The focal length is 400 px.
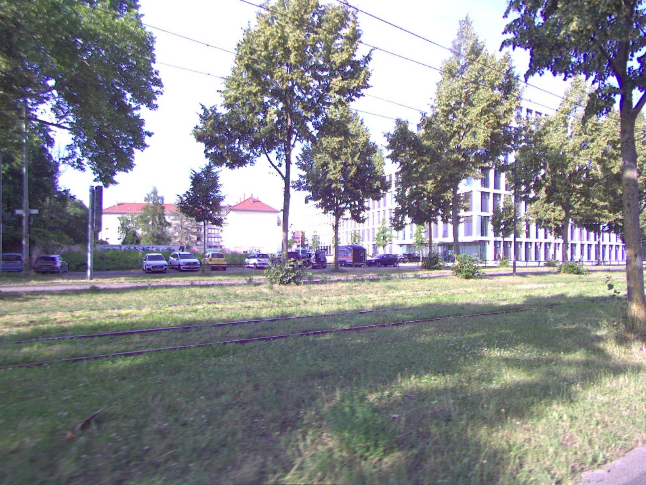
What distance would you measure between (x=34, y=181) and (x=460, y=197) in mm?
51806

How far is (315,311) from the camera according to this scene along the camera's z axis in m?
8.87

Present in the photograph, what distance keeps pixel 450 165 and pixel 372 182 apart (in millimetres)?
9275

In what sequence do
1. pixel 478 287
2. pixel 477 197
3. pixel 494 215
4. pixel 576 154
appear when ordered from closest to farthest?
pixel 478 287 < pixel 576 154 < pixel 494 215 < pixel 477 197

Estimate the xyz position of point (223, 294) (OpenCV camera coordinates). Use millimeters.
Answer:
(-2793, 1394, 11026)

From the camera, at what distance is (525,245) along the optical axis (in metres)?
65.8

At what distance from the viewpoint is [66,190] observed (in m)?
76.6

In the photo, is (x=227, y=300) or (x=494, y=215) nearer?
(x=227, y=300)

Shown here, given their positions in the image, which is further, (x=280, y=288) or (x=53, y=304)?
(x=280, y=288)

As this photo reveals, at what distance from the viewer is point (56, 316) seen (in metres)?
7.61

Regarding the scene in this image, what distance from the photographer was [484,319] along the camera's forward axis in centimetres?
791

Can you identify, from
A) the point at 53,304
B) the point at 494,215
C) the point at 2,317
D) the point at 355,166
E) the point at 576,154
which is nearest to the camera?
the point at 2,317

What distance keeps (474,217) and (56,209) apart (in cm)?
7070

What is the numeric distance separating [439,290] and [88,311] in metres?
9.74

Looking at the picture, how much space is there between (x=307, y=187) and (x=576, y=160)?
1642 centimetres

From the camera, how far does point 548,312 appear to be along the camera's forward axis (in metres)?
8.83

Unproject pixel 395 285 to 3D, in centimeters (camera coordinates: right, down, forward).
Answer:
(272, 154, 1513)

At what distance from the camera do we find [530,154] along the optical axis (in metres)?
26.0

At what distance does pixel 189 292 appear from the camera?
37.8ft

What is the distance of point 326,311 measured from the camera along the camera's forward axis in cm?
889

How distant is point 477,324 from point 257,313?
168 inches

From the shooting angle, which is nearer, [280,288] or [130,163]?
[280,288]

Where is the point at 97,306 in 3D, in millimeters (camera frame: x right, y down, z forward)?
(-5131, 1401, 8749)
